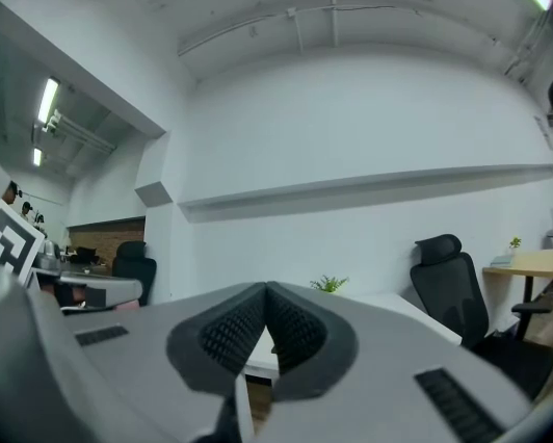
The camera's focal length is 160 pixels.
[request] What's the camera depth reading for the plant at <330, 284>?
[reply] 0.903 meters.
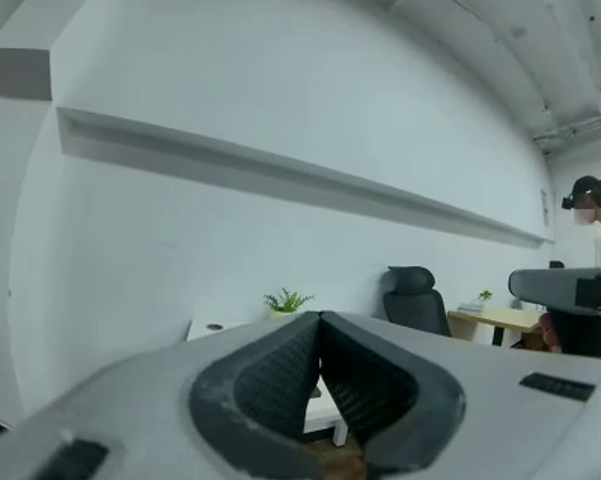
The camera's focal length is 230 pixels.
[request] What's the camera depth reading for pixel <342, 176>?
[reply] 1.093 meters.
